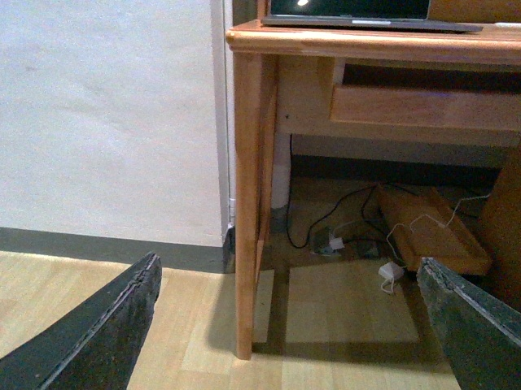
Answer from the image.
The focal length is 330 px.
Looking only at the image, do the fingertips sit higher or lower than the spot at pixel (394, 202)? lower
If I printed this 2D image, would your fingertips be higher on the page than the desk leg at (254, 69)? no
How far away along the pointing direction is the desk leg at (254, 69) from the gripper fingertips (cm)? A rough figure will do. 38 cm
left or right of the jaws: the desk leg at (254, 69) left
